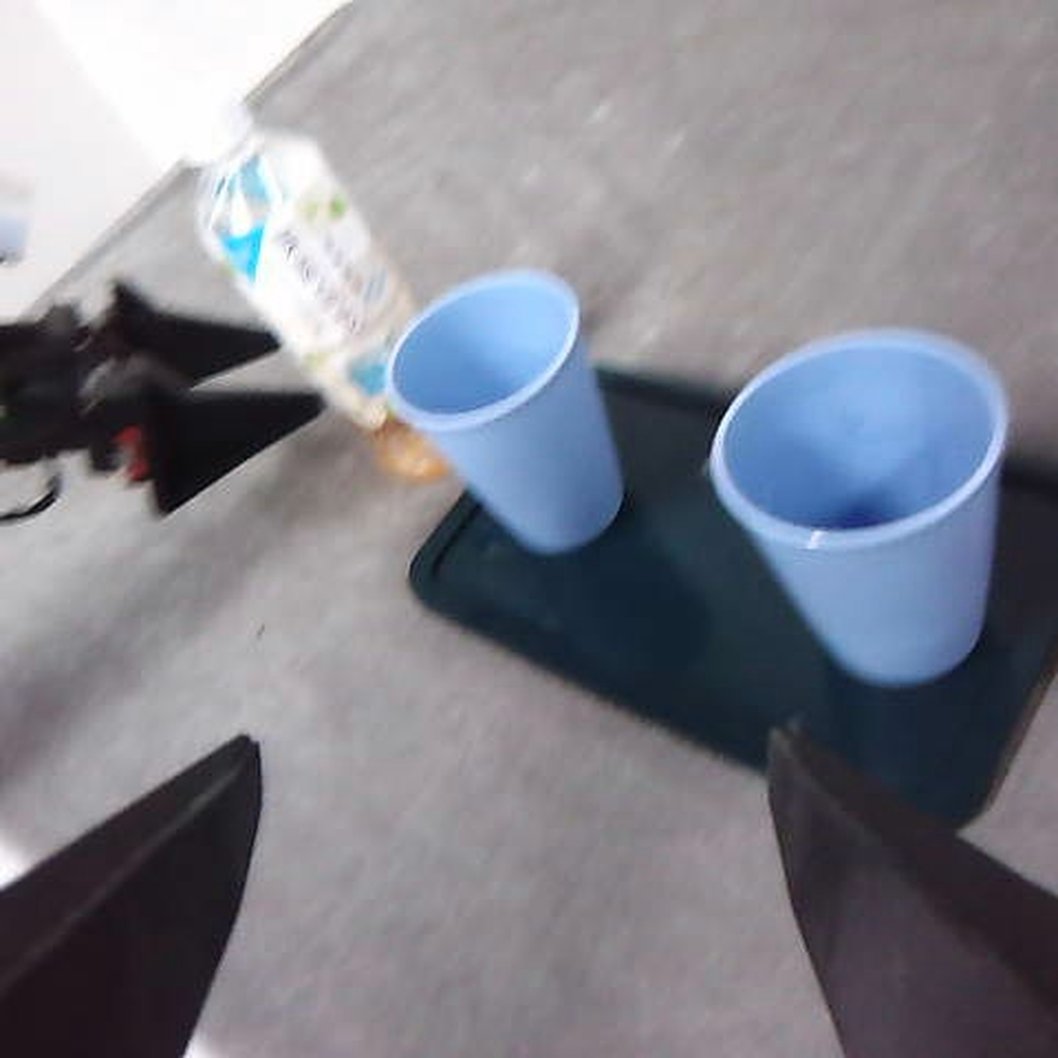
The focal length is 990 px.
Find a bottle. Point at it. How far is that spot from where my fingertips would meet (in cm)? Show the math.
Where the fingertips would meet: pixel (519, 764), depth ≈ 12.3 cm
Bottle: pixel (289, 236), depth ≈ 42.0 cm
Forward = object depth − fingertip depth = 42.0 − 12.3 = 29.7 cm
Right of the fingertips ≈ -9.4 cm
Down from the fingertips ≈ -15.2 cm
Straight-line distance = √(forward² + right² + down²) = √(29.7² + (-9.4)² + (-15.2)²) = 34.7 cm
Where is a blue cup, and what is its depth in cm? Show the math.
Location: (858, 452)
Edges: (835, 657), (871, 330)
Size in the image = √((871 − 835)² + (657 − 330)²) = 329 px
Actual size ≈ 11.6 cm
Distance from the camera = focal length × actual size ÷ size in the image = 990 × 11.6 ÷ 329 = 34.9 cm
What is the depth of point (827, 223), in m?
0.524
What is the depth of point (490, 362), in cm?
43.6
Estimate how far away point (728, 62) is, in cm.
65.0
